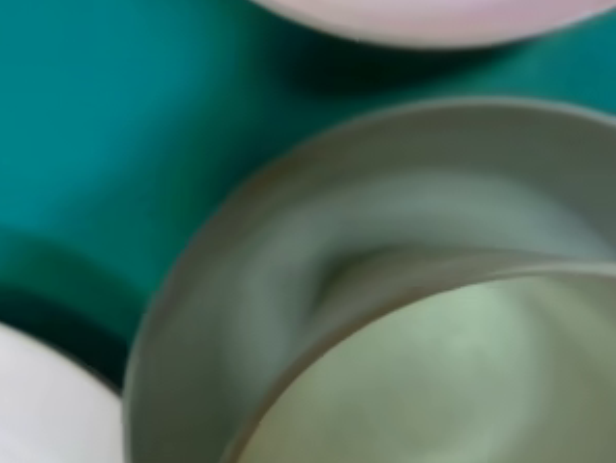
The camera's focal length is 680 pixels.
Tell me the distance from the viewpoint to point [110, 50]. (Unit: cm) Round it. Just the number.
16
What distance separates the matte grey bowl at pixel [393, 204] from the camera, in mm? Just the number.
161
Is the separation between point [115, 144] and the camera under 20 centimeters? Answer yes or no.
Yes.
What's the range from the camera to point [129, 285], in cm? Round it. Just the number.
17
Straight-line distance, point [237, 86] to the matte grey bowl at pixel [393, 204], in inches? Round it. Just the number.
2
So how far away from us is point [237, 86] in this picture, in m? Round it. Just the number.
0.16
